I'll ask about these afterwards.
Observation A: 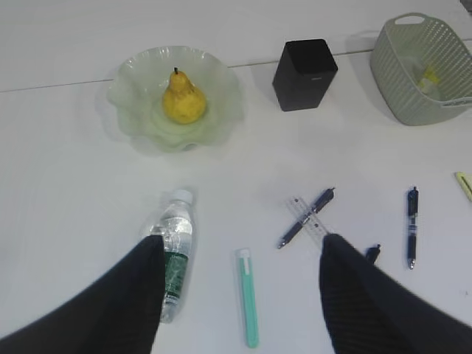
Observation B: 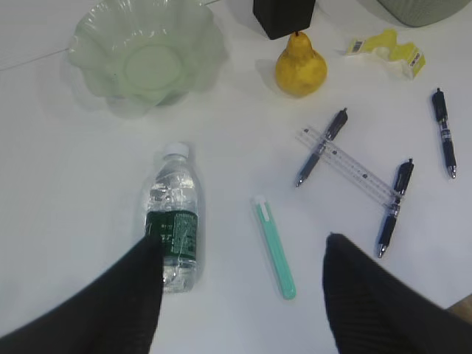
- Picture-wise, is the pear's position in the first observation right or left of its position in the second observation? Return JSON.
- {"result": "left"}
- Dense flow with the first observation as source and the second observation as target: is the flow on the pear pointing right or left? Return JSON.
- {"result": "right"}
